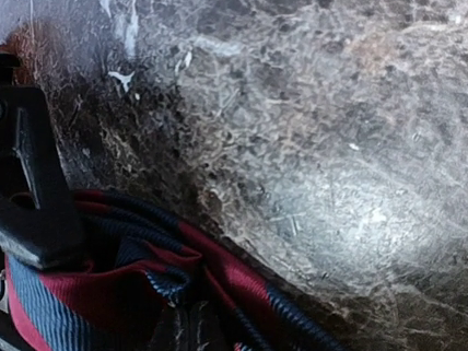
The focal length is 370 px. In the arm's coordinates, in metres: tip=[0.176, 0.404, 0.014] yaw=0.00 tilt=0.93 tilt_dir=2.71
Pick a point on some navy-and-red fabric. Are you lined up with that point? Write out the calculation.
Navy-and-red fabric: pixel (89, 316)
Where the gripper would land if lowered vertically: (187, 318)
Gap right in the picture ~ -0.006 m
Gap up in the picture ~ 0.007 m
Picture right, in the arm's axes = (cos(yaw), sin(yaw)) = (cos(0.00), sin(0.00)) = (1.000, 0.000)
Picture up, in the arm's axes = (-sin(yaw), cos(yaw)) = (0.000, 1.000)
Move = gap right * picture right + gap up * picture up = -0.006 * (1.000, 0.000) + 0.007 * (0.000, 1.000) = (-0.006, 0.007) m
Target = tip + move = (0.176, 0.404) + (-0.006, 0.007) = (0.170, 0.411) m
Length of the move = sqrt((-0.006)**2 + 0.007**2) = 0.009 m
Lined up (within 0.02 m)? 0.009 < 0.02, so yes
